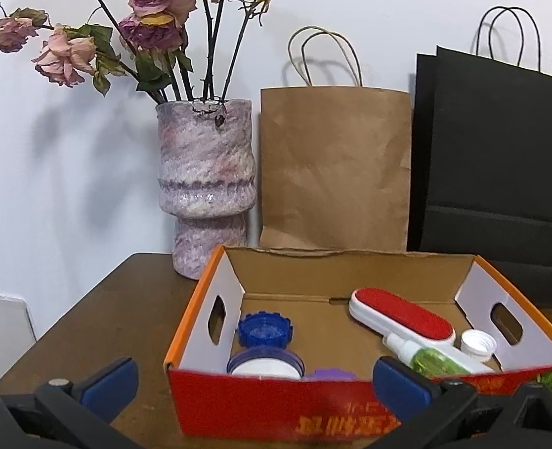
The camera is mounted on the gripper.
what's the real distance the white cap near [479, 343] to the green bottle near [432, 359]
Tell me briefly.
Just about 85 mm.
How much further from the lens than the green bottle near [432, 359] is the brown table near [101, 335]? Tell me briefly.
Around 70 mm deeper.
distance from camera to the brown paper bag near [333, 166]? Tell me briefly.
Close to 474 mm.
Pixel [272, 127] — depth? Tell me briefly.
497 mm or so.
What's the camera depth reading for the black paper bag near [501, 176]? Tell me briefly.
404 mm from the camera.
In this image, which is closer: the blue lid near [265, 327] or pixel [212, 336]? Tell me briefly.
Pixel [212, 336] is closest.
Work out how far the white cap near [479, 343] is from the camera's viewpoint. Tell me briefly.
It's about 329 mm away.
